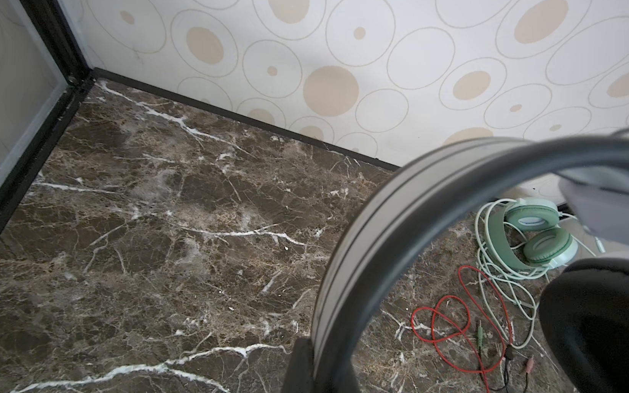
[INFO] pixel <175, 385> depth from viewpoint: 31.2 cm
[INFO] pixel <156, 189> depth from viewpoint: 40.3 cm
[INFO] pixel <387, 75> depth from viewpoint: 45.4 cm
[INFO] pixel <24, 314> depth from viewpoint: 29.6 cm
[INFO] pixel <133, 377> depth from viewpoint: 30.4 cm
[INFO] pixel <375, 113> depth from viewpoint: 52.3 cm
